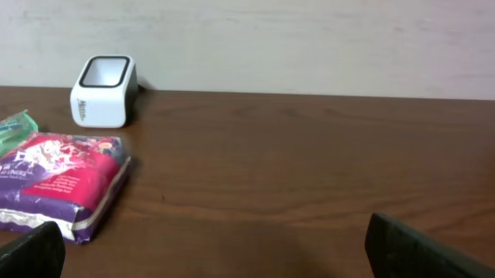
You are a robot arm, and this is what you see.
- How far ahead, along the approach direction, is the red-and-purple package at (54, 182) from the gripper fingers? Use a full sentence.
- The forward distance from the fingertips along the approach axis to the red-and-purple package at (54, 182) is 17.1 centimeters.
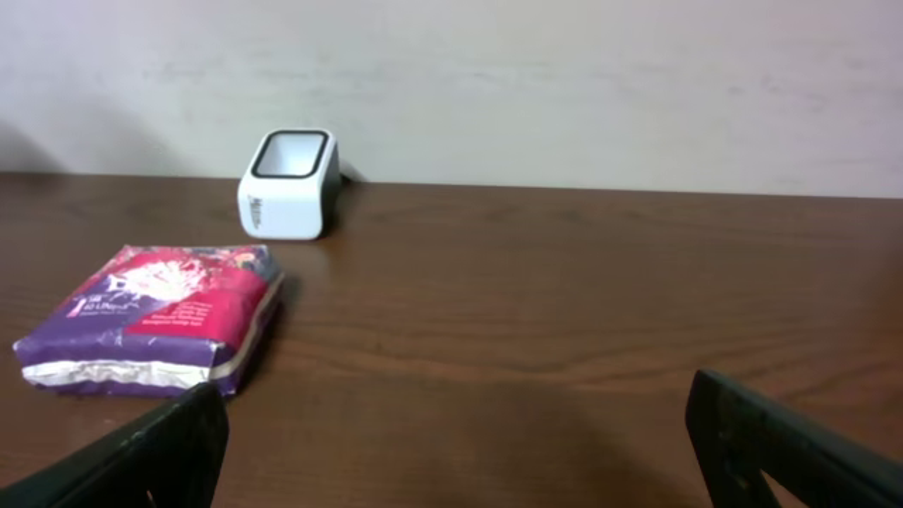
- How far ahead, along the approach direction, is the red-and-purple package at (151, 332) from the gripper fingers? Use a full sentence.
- The forward distance from the fingertips along the approach axis to the red-and-purple package at (151, 332) is 16.5 centimeters.
